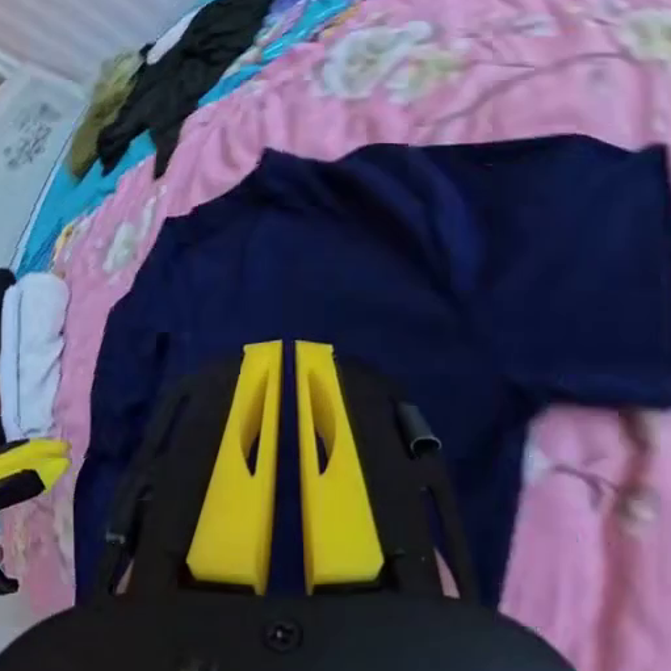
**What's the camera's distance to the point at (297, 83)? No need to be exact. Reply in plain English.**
The picture puts the point at (297, 83) at a depth of 33 cm.

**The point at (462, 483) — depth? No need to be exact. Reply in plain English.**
From the viewpoint of this photo, the point at (462, 483) is 16 cm away.

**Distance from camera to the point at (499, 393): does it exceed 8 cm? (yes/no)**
yes

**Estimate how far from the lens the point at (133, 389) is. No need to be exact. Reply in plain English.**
The picture puts the point at (133, 389) at a depth of 33 cm.

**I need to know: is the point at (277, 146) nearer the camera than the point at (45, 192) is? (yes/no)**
yes

